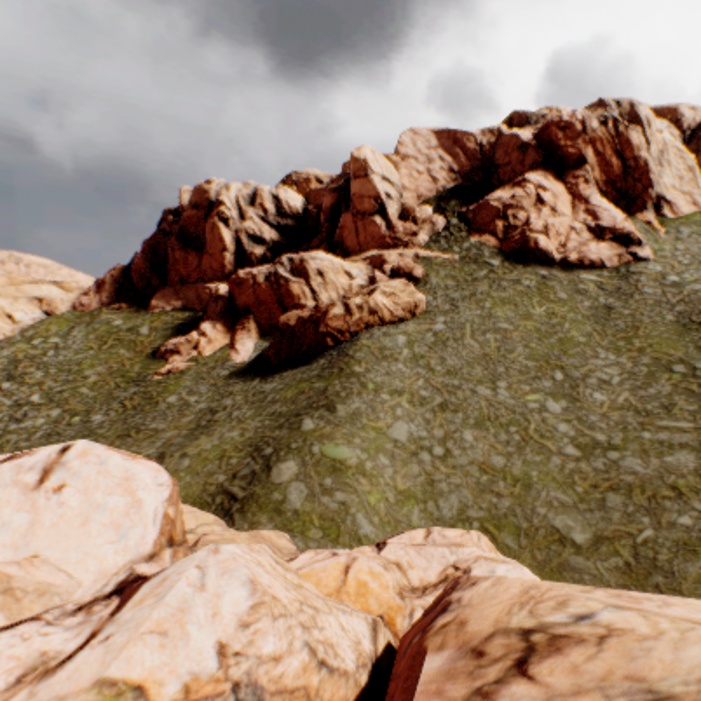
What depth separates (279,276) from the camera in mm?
45786

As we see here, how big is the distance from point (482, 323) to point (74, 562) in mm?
31344

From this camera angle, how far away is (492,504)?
24.1 m

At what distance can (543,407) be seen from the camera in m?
29.8

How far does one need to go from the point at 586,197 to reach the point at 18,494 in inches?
1955

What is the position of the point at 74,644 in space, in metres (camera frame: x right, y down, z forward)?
(-3.94, 4.25, 8.07)

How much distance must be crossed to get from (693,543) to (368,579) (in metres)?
14.2

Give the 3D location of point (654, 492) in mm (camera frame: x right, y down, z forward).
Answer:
(13544, 6267, 22736)

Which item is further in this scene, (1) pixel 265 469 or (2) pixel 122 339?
(2) pixel 122 339

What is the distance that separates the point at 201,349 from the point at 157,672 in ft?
127

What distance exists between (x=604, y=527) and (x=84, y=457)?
19581 millimetres

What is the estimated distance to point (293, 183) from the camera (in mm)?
64425

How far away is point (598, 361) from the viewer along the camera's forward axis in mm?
33455

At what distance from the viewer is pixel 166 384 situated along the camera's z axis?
4107 centimetres

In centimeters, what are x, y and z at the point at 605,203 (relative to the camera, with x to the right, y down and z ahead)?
(2261, -1283, 4896)

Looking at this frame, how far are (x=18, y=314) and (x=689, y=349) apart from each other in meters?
56.3

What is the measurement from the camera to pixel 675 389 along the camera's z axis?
29431 mm

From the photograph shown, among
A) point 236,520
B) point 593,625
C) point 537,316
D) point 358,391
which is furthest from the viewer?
point 537,316

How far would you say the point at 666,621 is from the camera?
21.1 feet

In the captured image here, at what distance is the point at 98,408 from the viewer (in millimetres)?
40149

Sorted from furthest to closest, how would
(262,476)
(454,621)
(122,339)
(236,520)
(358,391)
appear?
(122,339), (358,391), (262,476), (236,520), (454,621)

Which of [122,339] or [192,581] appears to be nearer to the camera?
[192,581]
